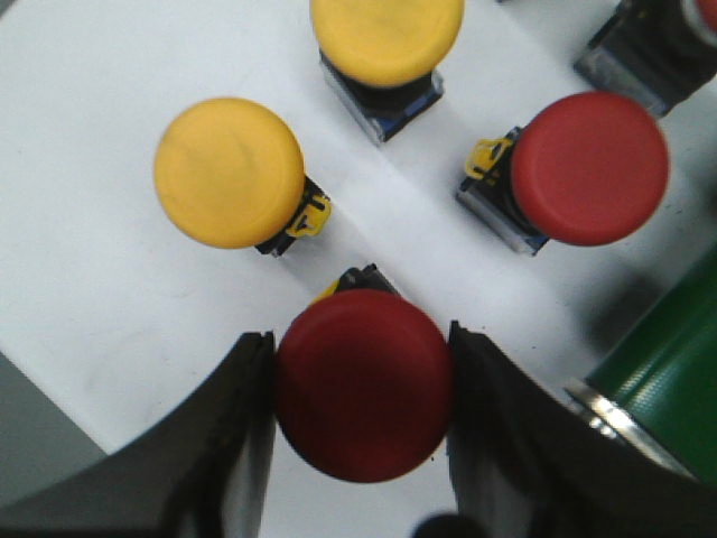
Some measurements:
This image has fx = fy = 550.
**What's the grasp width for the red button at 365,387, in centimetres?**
3.9

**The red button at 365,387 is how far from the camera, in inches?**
4.3

